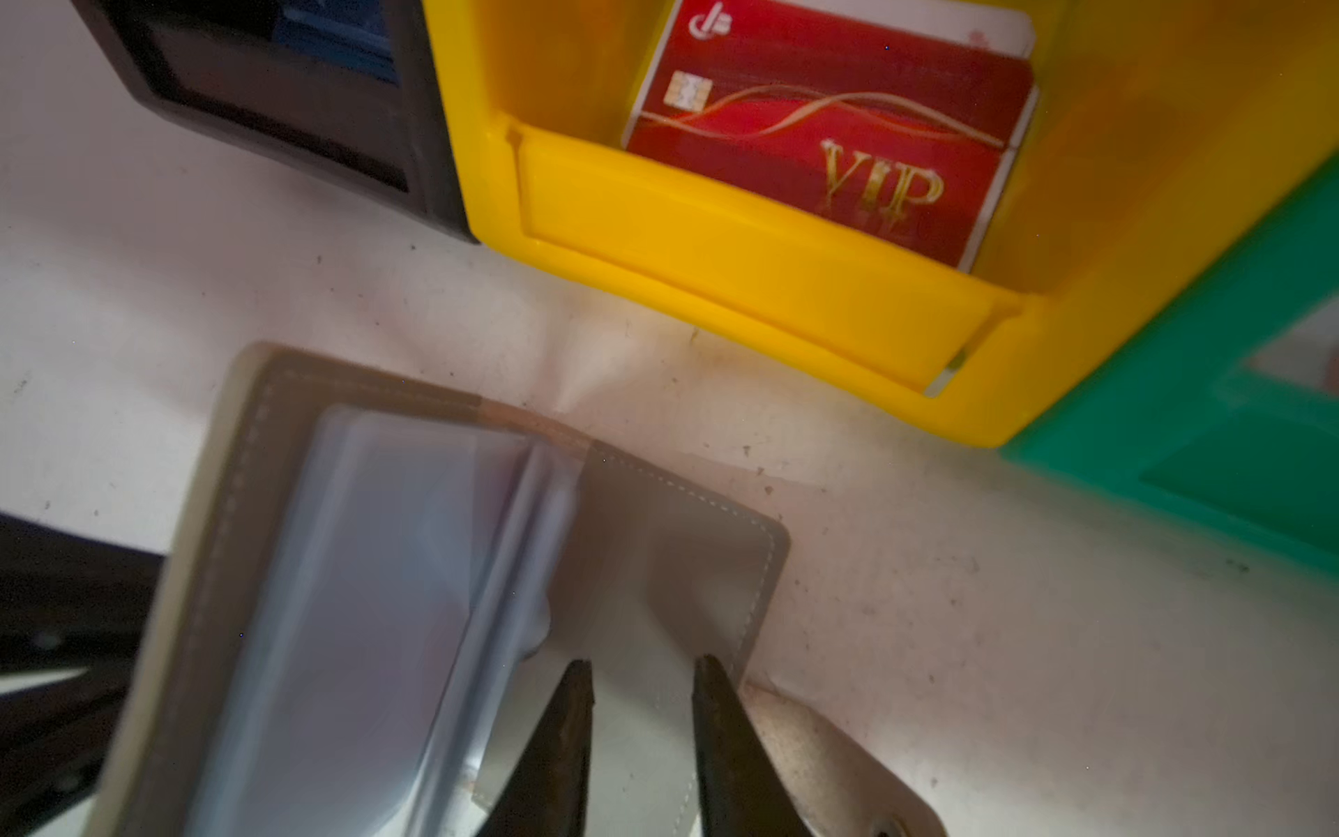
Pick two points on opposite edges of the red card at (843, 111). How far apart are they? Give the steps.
Physical size ≈ 8.9 cm
Edge pixels: (663, 47), (1006, 169)
Apparent size = √((1006 − 663)² + (169 − 47)²) = 364 px
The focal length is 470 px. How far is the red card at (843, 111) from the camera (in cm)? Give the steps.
Depth = focal length × physical size ÷ apparent size = 470 × 8.9 ÷ 364 = 11.5 cm
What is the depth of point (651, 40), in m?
0.125
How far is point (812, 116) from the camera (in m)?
0.116
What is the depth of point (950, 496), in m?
0.116
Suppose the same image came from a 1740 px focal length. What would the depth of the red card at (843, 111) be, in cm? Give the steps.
Depth = focal length × physical size ÷ apparent size = 1740 × 8.9 ÷ 364 = 42.5 cm
